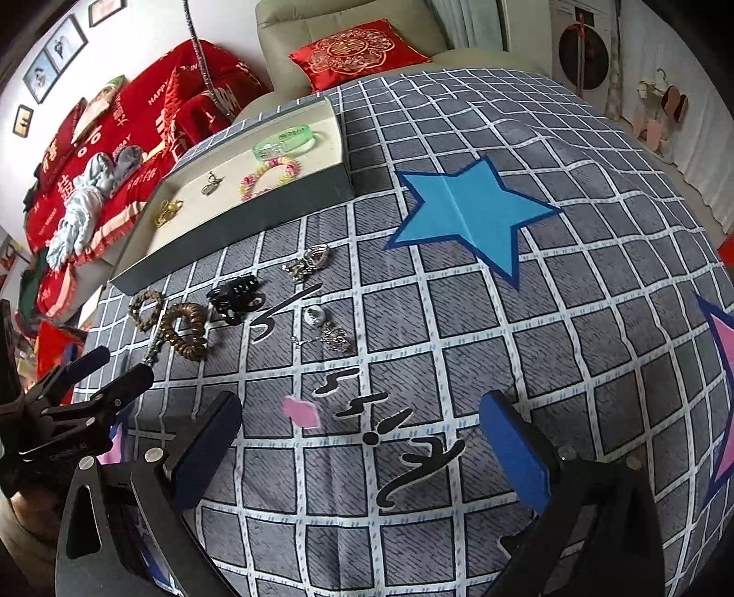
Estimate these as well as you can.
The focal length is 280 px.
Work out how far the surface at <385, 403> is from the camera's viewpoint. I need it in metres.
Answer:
0.134 m.
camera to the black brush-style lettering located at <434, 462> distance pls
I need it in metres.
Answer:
0.114 m.
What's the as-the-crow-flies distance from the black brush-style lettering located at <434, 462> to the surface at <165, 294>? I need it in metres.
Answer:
0.268 m.
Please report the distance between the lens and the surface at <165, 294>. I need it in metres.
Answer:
0.230 m.
